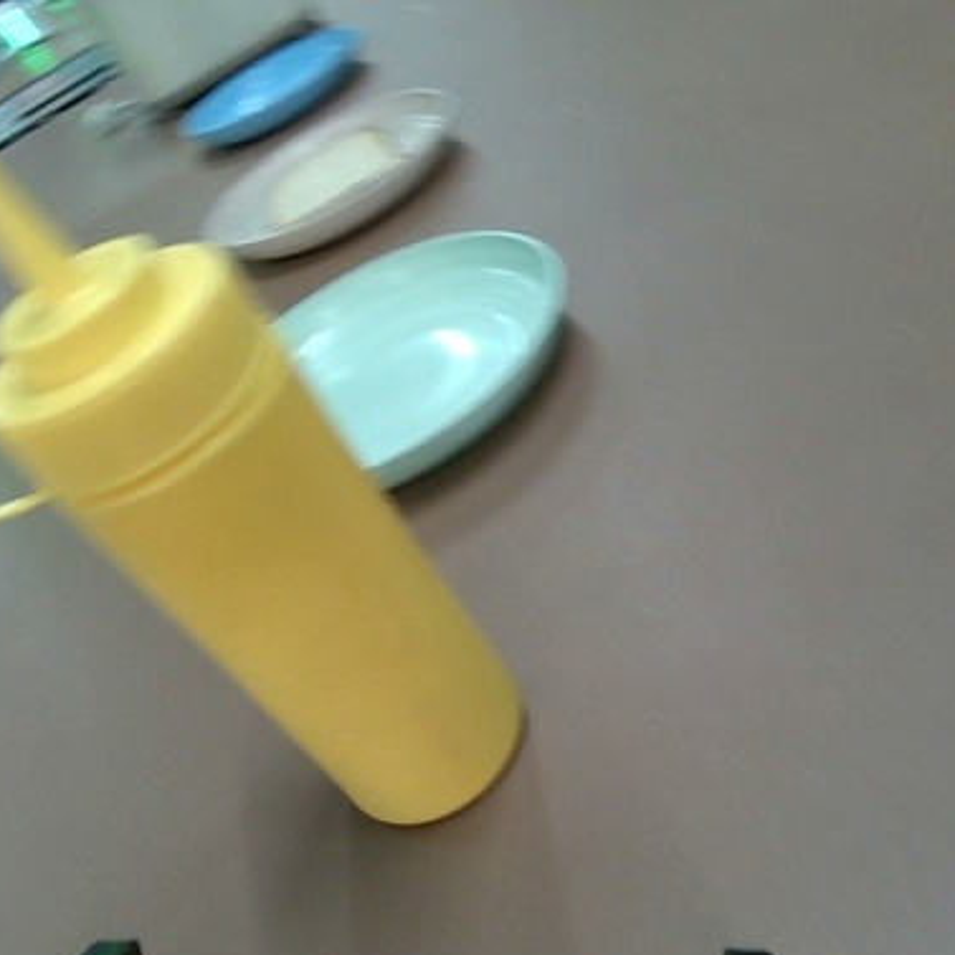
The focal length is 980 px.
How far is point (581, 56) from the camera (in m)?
0.71
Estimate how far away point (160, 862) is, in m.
0.33
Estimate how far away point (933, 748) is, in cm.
24.3
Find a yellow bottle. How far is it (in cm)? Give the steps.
Location: (236, 523)
Opposite edges: (122, 566), (307, 389)
Size in pixels = √((307 - 122)² + (566 - 389)²) = 256 px
Real size ≈ 5.8 cm
Distance from the camera = focal length · real size / size in pixels = 980 · 5.8 / 256 = 22.2 cm
